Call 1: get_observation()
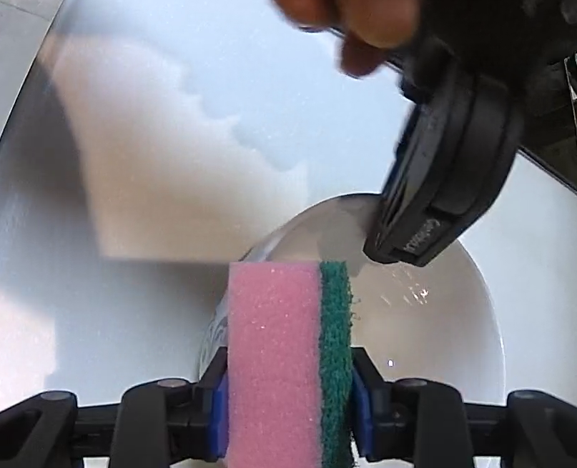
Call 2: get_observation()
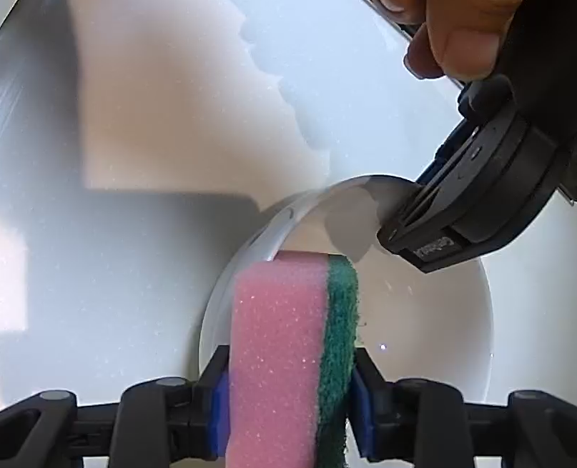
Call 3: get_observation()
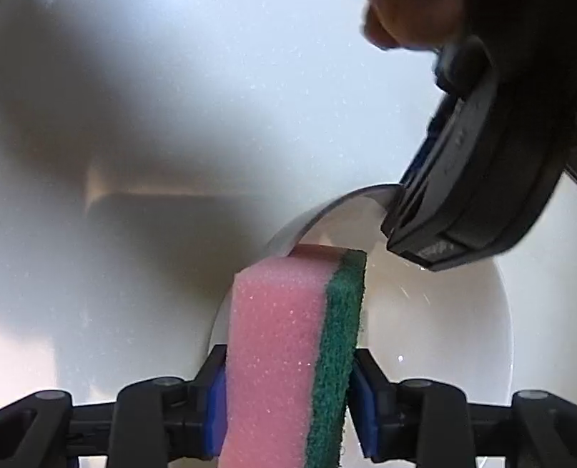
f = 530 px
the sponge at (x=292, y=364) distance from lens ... 11.6cm.
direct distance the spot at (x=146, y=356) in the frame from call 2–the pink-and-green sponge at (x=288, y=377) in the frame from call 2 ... 11.6cm.
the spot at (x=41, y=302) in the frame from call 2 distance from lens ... 18.9cm.
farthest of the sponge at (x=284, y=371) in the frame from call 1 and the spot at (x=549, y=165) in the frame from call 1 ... The spot at (x=549, y=165) in the frame from call 1.
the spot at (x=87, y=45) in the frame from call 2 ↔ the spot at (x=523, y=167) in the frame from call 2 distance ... 17.7cm.
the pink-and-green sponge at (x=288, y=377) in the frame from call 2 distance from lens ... 11.5cm.
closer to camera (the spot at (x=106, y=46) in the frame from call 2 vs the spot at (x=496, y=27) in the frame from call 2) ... The spot at (x=496, y=27) in the frame from call 2.
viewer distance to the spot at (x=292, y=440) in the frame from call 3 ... 11.5cm.
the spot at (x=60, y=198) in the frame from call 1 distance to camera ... 18.8cm.
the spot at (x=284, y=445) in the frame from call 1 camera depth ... 11.1cm.
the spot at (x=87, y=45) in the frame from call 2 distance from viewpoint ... 20.4cm.
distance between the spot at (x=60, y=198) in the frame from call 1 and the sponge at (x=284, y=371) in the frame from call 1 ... 12.1cm.
